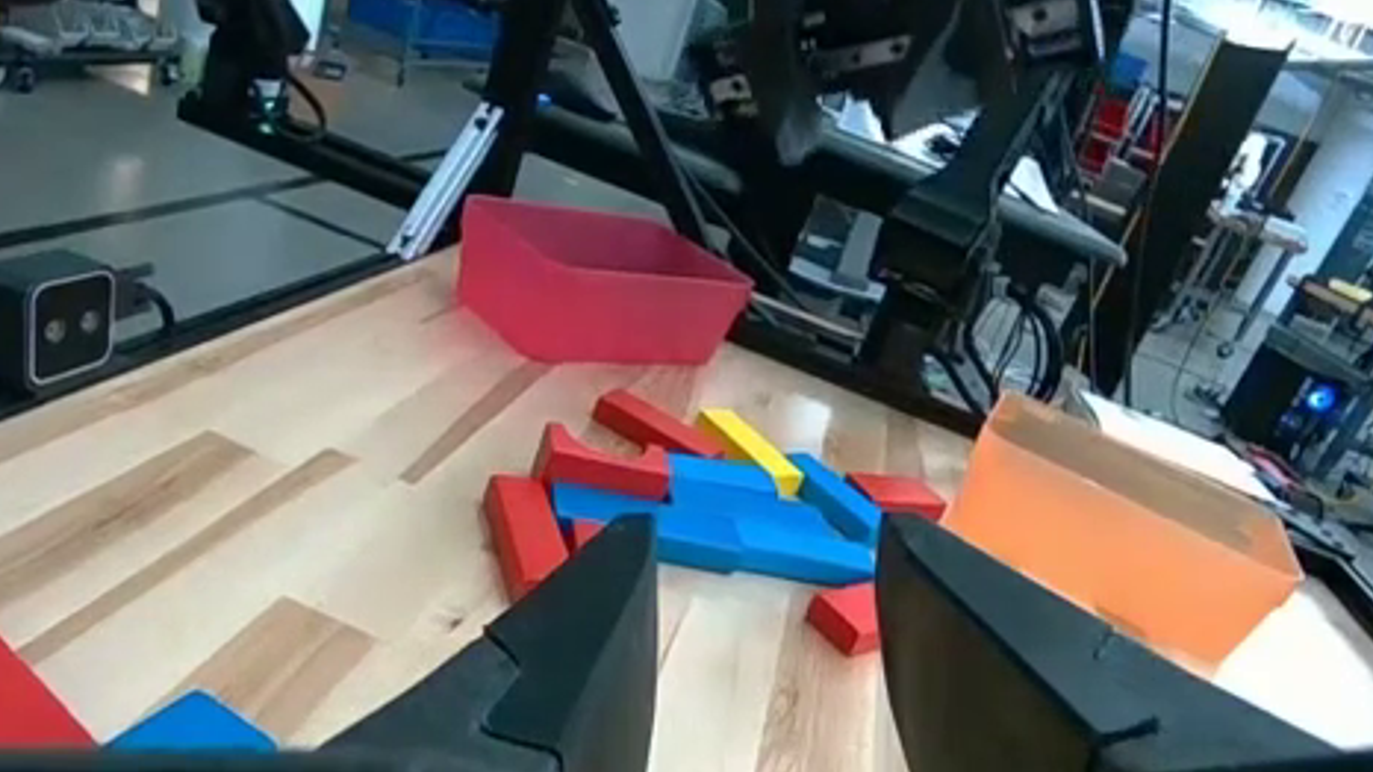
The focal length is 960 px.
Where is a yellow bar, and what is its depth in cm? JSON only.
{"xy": [746, 446], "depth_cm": 55.4}
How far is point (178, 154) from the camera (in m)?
3.199
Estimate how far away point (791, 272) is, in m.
1.134
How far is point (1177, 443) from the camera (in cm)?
85.7
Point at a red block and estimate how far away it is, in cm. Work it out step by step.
Position in the image: (629, 413)
Edge pixels: (598, 400), (714, 458)
Apparent size = sqrt((714 - 598)^2 + (458 - 400)^2) = 130 px
Actual size ≈ 7.5 cm
Depth = focal length * actual size / apparent size = 960 * 7.5 / 130 = 55.4 cm
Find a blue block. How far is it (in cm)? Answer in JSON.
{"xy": [195, 726], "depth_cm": 24.6}
